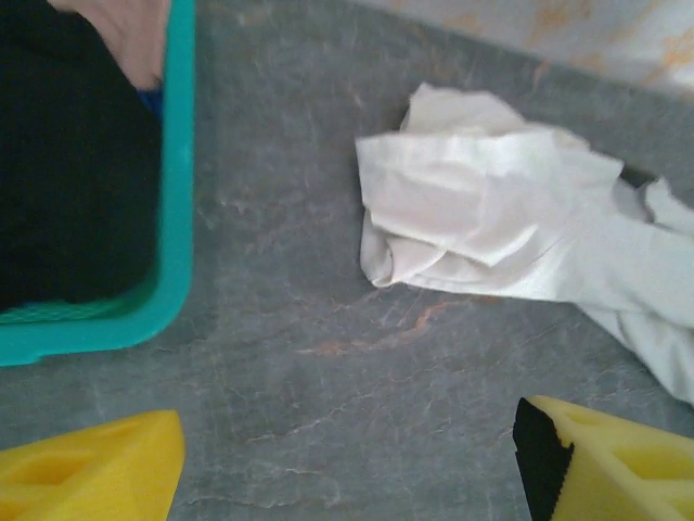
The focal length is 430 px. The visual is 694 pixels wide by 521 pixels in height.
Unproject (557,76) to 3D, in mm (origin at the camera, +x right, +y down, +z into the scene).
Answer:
(214, -183, 418)

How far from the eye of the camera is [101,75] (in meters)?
0.230

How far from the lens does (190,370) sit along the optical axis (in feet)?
0.941

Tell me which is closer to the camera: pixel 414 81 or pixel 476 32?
pixel 414 81

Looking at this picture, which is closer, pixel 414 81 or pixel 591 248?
pixel 591 248

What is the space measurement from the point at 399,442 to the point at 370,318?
9.1cm

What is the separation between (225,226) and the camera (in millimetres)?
314

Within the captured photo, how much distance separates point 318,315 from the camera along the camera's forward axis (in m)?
0.314

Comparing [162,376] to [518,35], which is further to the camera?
[518,35]

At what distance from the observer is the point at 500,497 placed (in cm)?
31.2

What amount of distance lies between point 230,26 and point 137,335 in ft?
0.922

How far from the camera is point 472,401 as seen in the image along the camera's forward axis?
1.064 ft

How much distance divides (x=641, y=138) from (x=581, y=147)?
0.092 m

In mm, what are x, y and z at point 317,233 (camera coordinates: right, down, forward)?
(-19, -21, 328)

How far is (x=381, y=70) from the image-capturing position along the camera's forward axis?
37.4 cm

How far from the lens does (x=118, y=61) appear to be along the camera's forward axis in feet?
0.803

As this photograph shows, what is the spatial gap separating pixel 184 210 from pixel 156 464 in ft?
0.469
